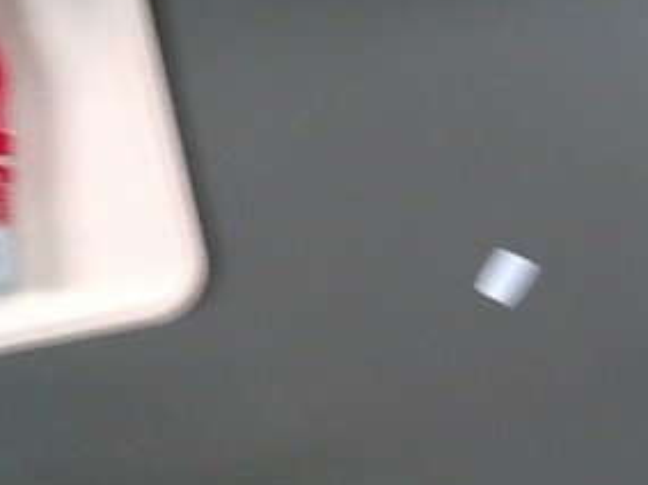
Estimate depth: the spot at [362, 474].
Depth: 53.1cm.

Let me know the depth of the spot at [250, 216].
Close to 51.4cm.

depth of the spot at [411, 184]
50.9cm or so.

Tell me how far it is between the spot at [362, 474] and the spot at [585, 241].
My estimate is 19.3cm.

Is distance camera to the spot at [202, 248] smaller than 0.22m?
no

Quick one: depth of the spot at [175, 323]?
Maybe 52.2cm.

